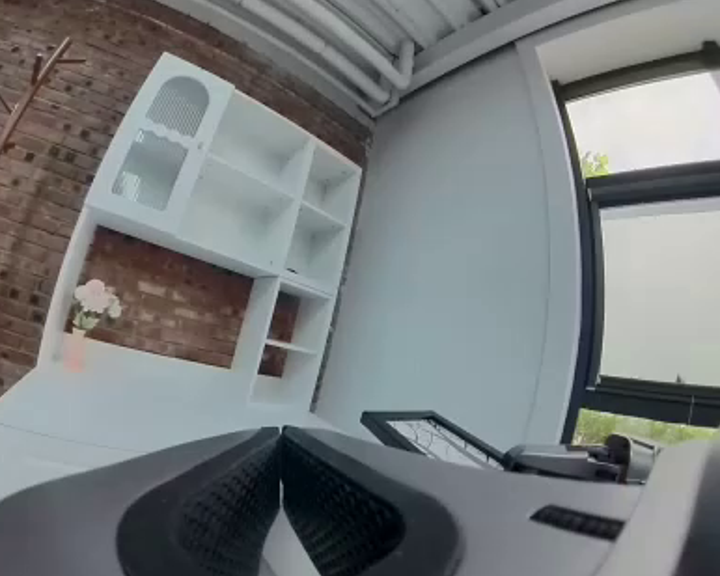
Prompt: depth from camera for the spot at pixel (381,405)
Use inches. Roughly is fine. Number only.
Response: 52

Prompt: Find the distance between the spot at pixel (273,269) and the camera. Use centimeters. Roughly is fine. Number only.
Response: 102

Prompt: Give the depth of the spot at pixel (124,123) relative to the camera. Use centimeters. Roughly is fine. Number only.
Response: 60

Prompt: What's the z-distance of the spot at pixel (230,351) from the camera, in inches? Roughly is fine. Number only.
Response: 47

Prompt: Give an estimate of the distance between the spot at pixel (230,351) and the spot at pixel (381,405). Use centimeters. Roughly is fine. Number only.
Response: 76

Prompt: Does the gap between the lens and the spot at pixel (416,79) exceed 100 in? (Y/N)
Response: N

